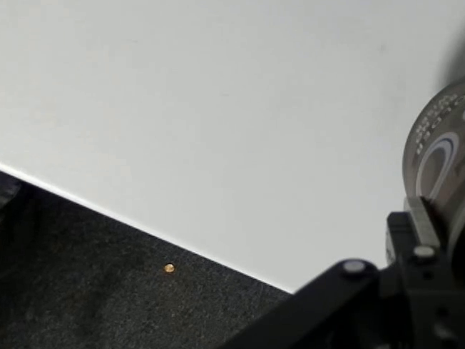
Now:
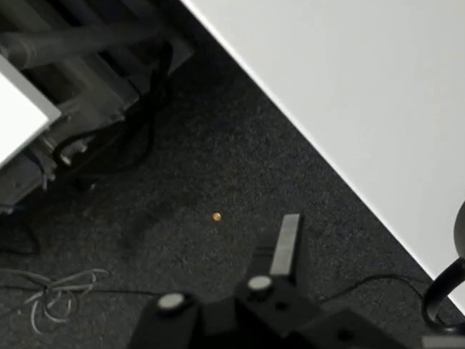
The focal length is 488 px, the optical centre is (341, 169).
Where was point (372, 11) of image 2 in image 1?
out of view
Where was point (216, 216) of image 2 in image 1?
[168, 268]
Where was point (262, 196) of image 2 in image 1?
hidden
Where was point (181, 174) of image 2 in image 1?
[114, 239]
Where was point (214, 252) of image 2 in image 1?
[181, 305]
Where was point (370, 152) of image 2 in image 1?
[134, 168]
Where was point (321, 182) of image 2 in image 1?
hidden
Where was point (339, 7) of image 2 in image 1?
out of view
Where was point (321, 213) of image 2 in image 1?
hidden
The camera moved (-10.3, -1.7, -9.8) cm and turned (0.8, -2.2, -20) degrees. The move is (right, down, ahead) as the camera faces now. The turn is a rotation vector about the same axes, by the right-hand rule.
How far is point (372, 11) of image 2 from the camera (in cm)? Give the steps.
Match in image 1: out of view, so can't triangulate
Depth ≈ 30.2 cm
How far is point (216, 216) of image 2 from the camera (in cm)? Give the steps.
Match in image 1: (168, 268)
Lens distortion: small
Corrected for the turn = (168, 268) rotated by (-0.8, 2.2, 20) degrees = (164, 212)
Parallax in x = 164 - 216 = -52 px
Pixels from centre = 164 - 341 = -177 px
Depth = (focal length × move right - pixels from centre × move ahead) / parallax = (488 × (-10.3) - (-177) × (-9.8)) / (-52) = (-5026.4 - 1734.6) / (-52) = -6761 / (-52) = 130.0 cm
